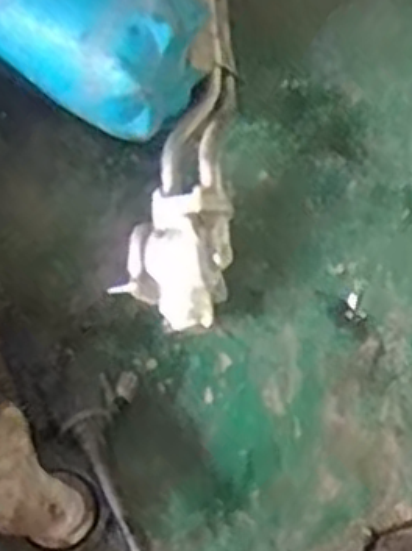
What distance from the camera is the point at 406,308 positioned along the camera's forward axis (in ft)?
2.88

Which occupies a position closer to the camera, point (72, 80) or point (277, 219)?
point (72, 80)

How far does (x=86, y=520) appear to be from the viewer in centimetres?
75.9

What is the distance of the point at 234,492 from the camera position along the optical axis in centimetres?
80.3

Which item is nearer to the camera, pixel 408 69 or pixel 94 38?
pixel 94 38

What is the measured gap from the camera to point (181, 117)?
0.87 meters

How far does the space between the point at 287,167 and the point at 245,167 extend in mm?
39

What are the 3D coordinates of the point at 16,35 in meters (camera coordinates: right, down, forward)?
(-0.151, -0.190, 0.842)

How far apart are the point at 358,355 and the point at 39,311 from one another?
267mm

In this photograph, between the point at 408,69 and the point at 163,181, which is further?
the point at 408,69

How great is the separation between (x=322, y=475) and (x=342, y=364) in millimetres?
99

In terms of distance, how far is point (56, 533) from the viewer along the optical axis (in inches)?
29.04

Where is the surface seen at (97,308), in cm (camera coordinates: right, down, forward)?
(-8.8, 2.7, 83.4)

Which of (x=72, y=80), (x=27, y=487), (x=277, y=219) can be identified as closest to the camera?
(x=27, y=487)

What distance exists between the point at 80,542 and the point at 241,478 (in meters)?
0.14

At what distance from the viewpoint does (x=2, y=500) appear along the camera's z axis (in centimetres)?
74.5

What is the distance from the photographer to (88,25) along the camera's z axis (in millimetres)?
823

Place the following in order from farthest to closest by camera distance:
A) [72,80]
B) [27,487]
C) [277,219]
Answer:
[277,219]
[72,80]
[27,487]

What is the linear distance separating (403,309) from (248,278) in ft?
0.45

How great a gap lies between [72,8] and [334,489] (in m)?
0.43

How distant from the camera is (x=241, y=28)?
969 mm

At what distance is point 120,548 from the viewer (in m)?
0.77

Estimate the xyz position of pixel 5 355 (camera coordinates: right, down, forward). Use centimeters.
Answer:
(-15.9, 6.3, 80.7)
